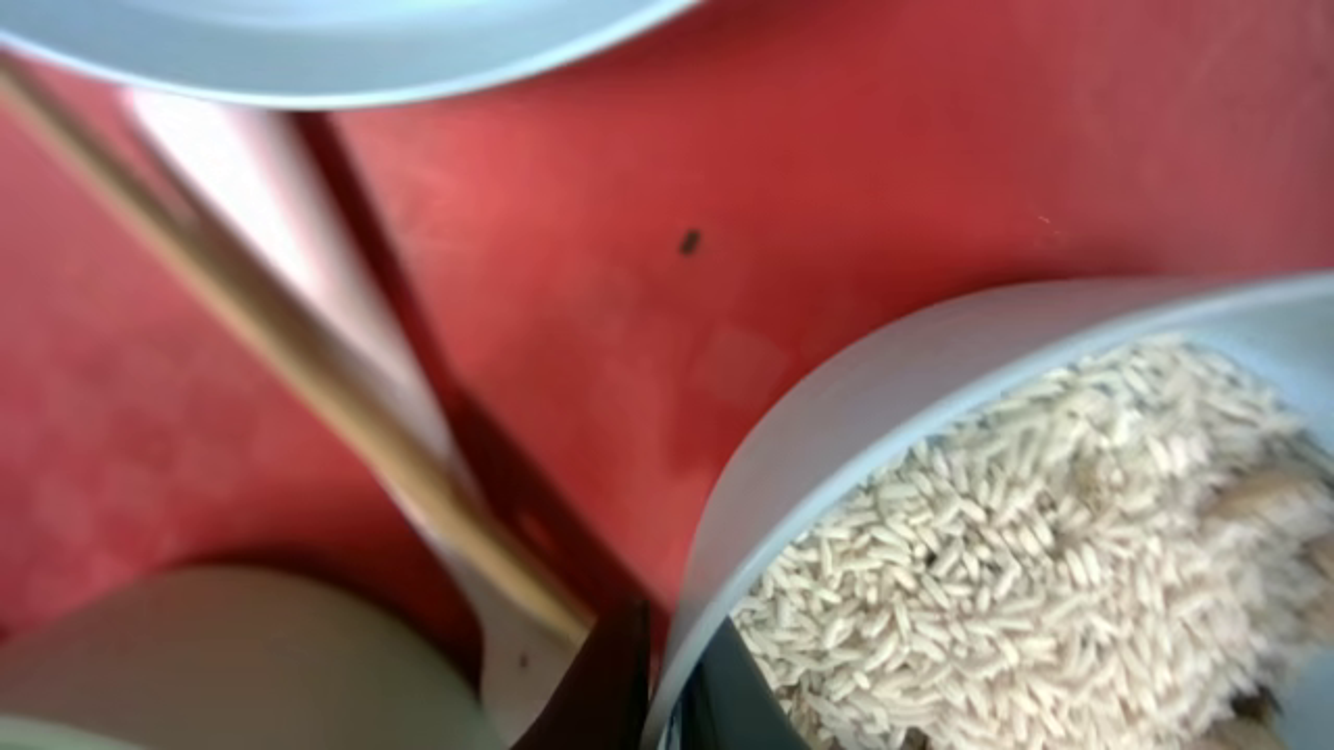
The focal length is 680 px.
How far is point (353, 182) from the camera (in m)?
0.100
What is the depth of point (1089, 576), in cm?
10.8
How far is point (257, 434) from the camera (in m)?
0.120
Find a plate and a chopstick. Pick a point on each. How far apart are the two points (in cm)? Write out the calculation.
Plate: at (265, 53), depth ≈ 8.7 cm
Chopstick: at (196, 251), depth ≈ 10.4 cm
Gap across the image ≈ 3.1 cm
Depth gap = 10.4 - 8.7 = 1.7 cm
Straight-line distance = √(gap across the image² + depth gap²) = √(3.1² + 1.7²) = 3.5 cm
